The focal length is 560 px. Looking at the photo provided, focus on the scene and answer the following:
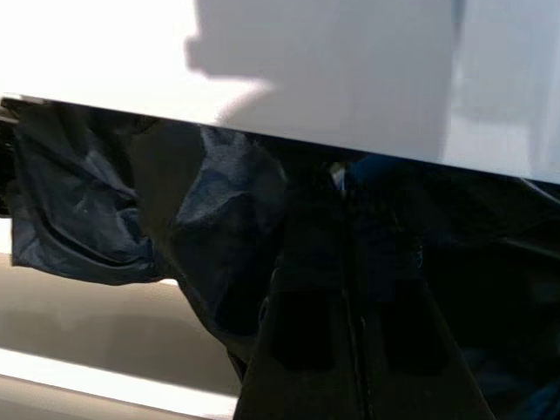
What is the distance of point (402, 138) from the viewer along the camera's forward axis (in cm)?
8.7

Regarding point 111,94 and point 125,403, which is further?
point 125,403

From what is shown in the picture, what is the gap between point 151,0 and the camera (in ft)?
0.285

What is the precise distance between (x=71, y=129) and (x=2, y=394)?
0.102 metres

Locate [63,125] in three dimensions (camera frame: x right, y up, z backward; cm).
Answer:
(-7.1, 2.8, -18.5)

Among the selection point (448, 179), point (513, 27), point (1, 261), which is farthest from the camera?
point (1, 261)

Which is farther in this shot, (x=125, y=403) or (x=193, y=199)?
(x=125, y=403)

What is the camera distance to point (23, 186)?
19.4 centimetres

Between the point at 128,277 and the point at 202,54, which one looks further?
the point at 128,277

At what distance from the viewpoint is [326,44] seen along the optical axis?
0.276 feet

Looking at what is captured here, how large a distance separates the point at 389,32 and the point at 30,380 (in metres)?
0.190

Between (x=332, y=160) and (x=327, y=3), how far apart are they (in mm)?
49

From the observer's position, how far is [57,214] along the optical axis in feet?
0.623

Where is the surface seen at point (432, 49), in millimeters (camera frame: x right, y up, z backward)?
(22, 23, -81)

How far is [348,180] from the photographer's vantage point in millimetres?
129

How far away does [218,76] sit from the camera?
0.293 feet

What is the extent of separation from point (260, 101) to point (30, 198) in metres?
0.133

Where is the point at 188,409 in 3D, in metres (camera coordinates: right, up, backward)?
(-0.033, -0.072, -0.200)

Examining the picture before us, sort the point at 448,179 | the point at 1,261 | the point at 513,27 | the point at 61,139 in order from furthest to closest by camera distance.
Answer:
the point at 1,261 → the point at 61,139 → the point at 448,179 → the point at 513,27

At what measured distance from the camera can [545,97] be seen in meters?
0.080

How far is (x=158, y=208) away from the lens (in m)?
0.140
